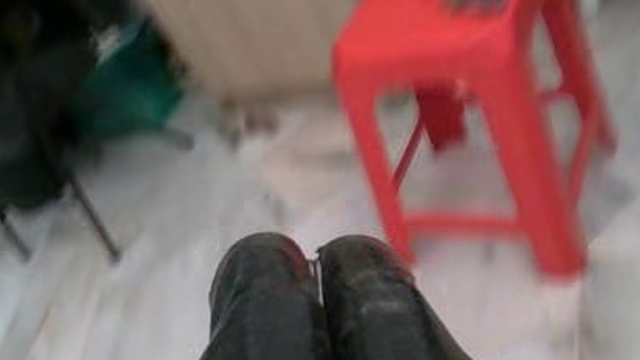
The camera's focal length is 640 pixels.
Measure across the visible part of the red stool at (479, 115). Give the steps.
Actual size ≈ 39.1 cm
Endpoints: (357, 149), (596, 84)
Size in the image = √((596 - 357)² + (149 - 84)²) = 248 px
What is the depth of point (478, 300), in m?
1.028
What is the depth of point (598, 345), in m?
0.893
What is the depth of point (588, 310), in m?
0.931
